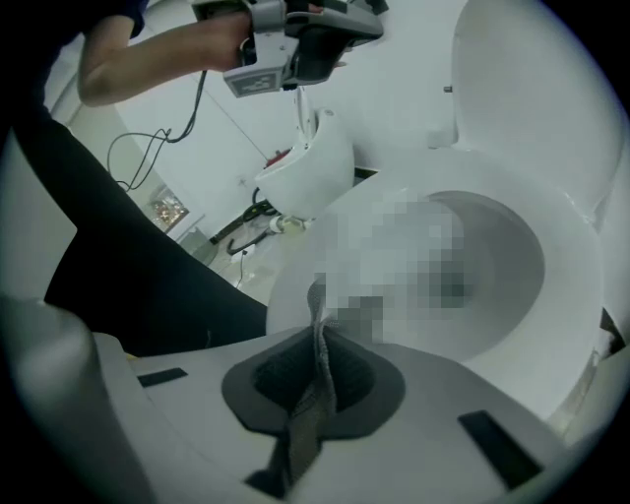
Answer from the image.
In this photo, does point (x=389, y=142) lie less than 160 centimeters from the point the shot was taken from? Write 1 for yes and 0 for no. 1
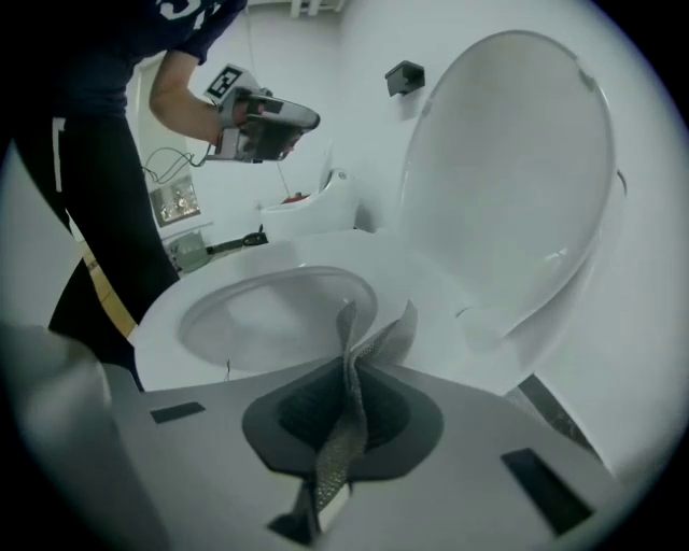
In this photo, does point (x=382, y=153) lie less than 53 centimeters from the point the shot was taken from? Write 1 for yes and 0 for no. 0
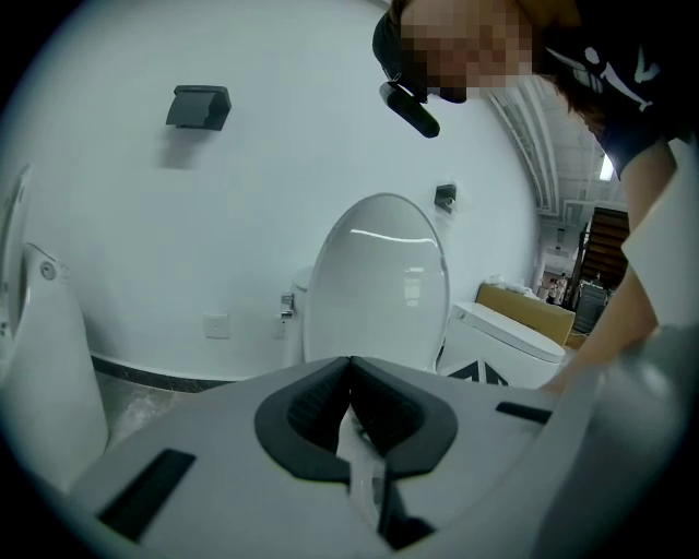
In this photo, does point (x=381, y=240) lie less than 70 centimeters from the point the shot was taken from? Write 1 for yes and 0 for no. 1
